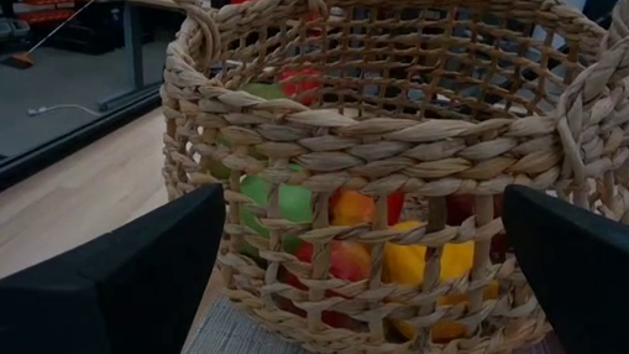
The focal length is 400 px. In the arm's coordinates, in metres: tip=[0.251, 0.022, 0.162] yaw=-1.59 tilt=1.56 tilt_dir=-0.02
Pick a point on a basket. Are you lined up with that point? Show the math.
Basket: pixel (443, 107)
Spot straight below the gripper: below the picture
Offset right in the picture: about 0.096 m
Offset up in the picture: about 0.260 m
Picture right, in the arm's axes = (cos(yaw), sin(yaw)) = (cos(-1.59), sin(-1.59)) = (-0.019, -1.000)
Picture up, in the arm's axes = (-sin(yaw), cos(yaw)) = (1.000, -0.019)
Move = offset right * picture right + offset up * picture up = 0.096 * (-0.019, -1.000) + 0.260 * (1.000, -0.019) = (0.258, -0.101) m
Goal = tip + move = (0.251, 0.022) + (0.258, -0.101) = (0.509, -0.079) m
Length of the move = sqrt(0.258^2 + (-0.101)^2) = 0.277 m
Lined up (within 0.02 m)? 0.277 >= 0.02, so no
